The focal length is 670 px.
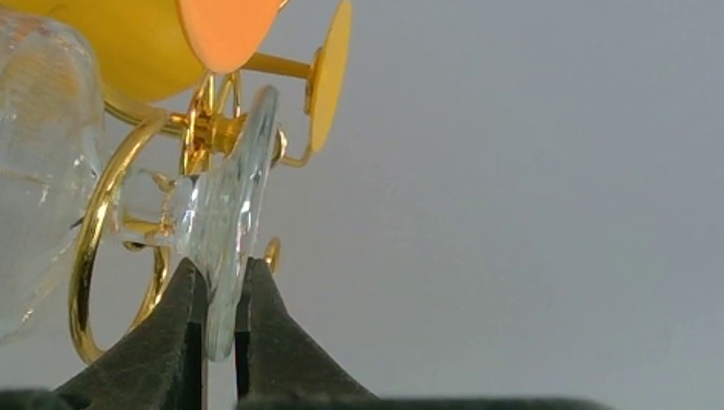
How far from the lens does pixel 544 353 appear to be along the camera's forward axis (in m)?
0.412

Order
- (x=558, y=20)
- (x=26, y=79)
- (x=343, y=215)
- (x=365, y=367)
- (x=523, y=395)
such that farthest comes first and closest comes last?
(x=558, y=20) > (x=343, y=215) > (x=365, y=367) > (x=26, y=79) > (x=523, y=395)

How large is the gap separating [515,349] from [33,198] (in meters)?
0.323

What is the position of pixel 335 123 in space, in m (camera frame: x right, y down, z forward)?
(-0.020, -0.058, 0.477)

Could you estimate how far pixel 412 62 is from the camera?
0.492 metres

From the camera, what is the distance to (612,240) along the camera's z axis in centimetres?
43.5

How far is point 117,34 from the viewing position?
0.776ft

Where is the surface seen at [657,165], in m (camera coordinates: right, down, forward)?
(0.182, -0.026, 0.451)

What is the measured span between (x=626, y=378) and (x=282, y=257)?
21.3 cm

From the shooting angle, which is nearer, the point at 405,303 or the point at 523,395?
the point at 523,395

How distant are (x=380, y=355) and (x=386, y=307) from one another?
3.0 cm

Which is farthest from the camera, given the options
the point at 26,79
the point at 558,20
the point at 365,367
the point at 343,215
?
the point at 558,20

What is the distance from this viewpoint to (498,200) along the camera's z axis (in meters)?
0.449

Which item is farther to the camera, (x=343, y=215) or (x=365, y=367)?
(x=343, y=215)

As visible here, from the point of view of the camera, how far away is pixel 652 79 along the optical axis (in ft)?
1.551

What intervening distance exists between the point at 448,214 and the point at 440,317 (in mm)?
68

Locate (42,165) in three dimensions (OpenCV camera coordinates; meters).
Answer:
(-0.079, -0.010, 0.154)

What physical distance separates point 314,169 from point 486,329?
0.500ft

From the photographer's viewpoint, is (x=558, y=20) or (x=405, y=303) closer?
(x=405, y=303)

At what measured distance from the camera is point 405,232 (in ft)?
1.458

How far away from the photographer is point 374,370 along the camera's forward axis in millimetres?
415

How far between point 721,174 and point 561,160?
0.092 m

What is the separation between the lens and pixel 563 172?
1.486 ft
